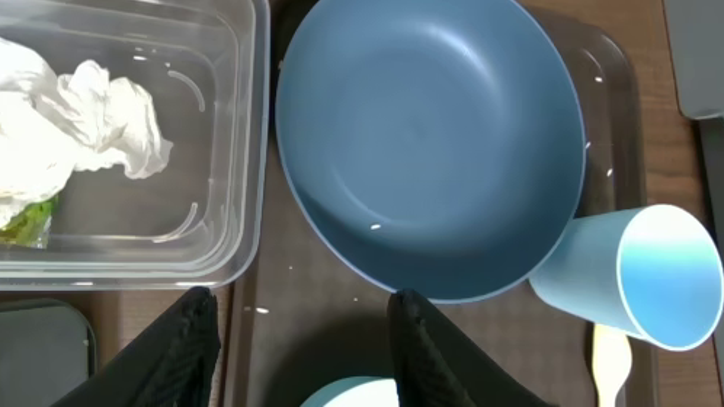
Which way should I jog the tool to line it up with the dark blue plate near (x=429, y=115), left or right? The answer is right.
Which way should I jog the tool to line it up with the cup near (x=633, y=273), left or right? The answer is right.
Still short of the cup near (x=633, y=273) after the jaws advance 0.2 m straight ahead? nope
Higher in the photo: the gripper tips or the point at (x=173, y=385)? In the photo, the gripper tips appear higher than the point at (x=173, y=385).
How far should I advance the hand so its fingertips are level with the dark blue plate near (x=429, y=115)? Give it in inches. 9.1 in more.
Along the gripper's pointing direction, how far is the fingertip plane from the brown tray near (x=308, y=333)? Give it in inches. Roughly 5.2 in ahead of the tips.
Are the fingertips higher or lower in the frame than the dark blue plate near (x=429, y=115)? In the frame, the fingertips appear lower than the dark blue plate near (x=429, y=115).
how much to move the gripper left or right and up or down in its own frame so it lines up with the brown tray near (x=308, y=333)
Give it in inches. The gripper should go 0.2 in right and 6.0 in down.
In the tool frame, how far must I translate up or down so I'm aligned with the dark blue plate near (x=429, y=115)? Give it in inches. Go 2.0 in down.
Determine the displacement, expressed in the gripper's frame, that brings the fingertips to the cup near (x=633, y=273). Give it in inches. In the end effector's own frame, reaching the cup near (x=633, y=273) takes a move of 8.4 in right, 5.3 in down and 6.4 in forward.
